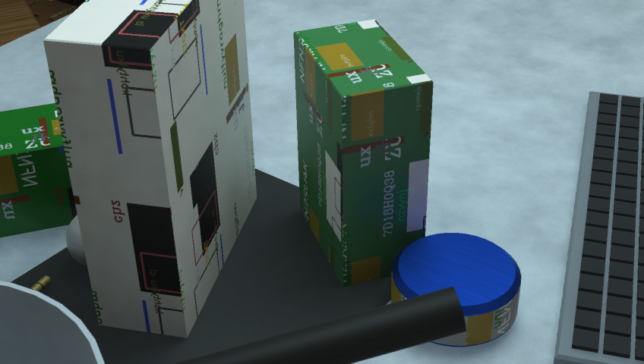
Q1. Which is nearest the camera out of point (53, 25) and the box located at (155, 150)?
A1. The box located at (155, 150)

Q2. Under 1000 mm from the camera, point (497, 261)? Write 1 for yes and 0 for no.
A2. 1

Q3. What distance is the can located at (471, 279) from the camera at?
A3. About 624 mm

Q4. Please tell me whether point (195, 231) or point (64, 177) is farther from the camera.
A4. Point (64, 177)

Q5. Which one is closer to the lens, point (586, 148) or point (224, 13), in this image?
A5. Point (224, 13)

